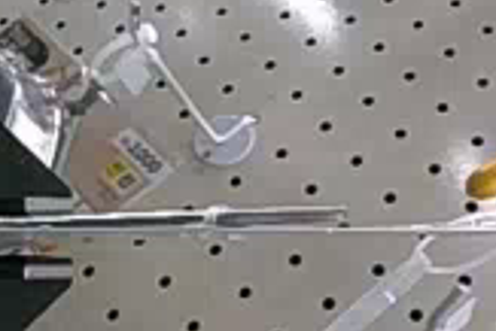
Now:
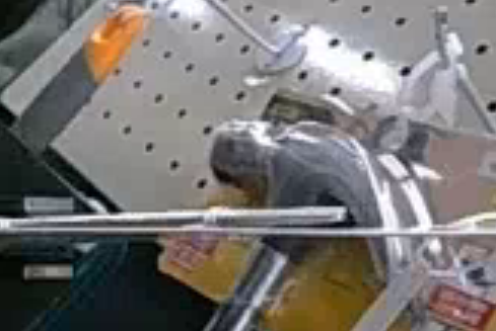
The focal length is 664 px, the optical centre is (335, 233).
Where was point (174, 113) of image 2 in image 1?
out of view
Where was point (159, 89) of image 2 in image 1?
out of view
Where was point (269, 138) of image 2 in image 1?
out of view
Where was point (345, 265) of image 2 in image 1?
out of view
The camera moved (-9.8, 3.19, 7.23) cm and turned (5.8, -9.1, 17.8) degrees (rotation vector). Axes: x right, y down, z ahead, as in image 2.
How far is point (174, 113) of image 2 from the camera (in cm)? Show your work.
Match in image 1: out of view, so can't triangulate
Depth by eye ≈ 43.3 cm
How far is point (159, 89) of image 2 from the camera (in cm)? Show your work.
Match in image 1: out of view, so can't triangulate
Depth by eye ≈ 45.2 cm
